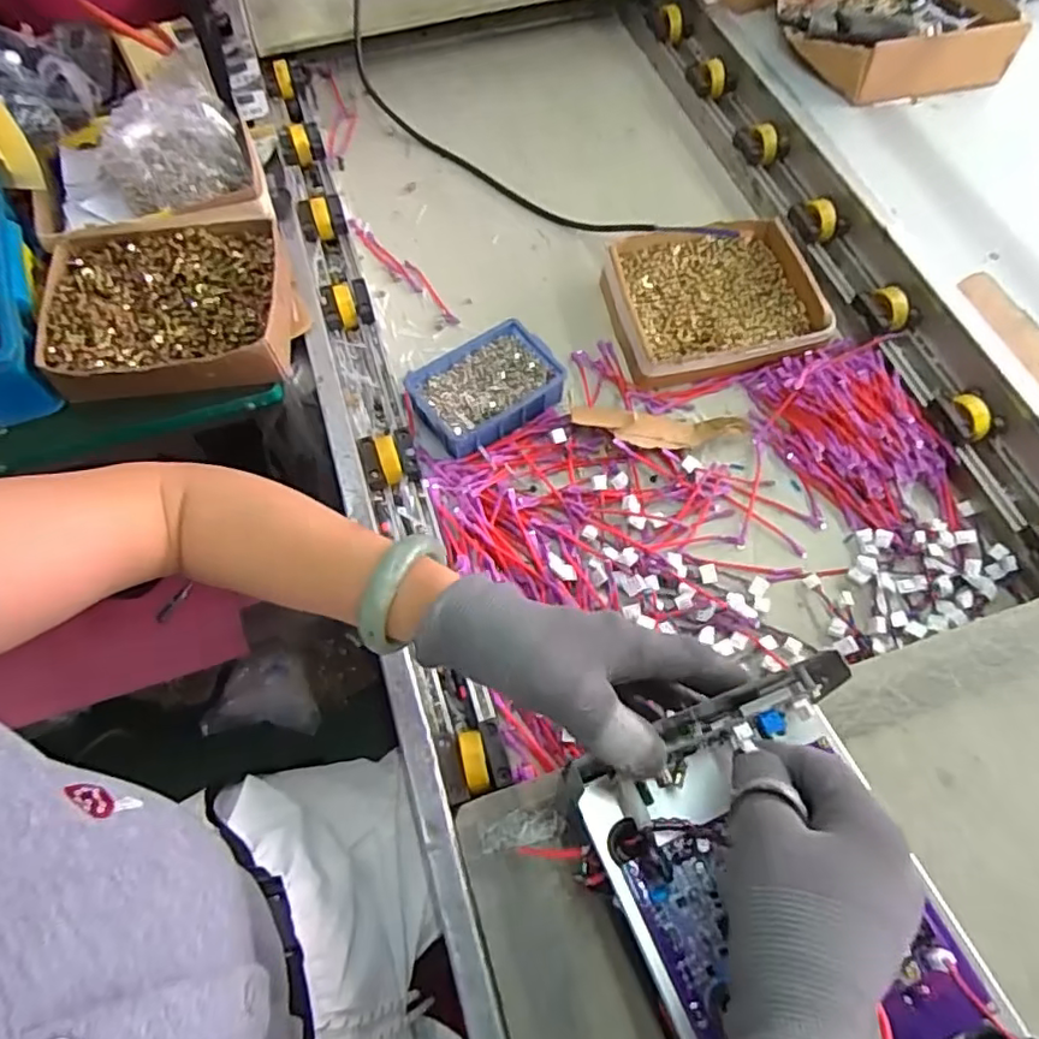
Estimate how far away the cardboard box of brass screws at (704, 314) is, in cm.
78.4
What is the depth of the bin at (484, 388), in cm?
73.3
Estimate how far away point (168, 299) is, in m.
0.657
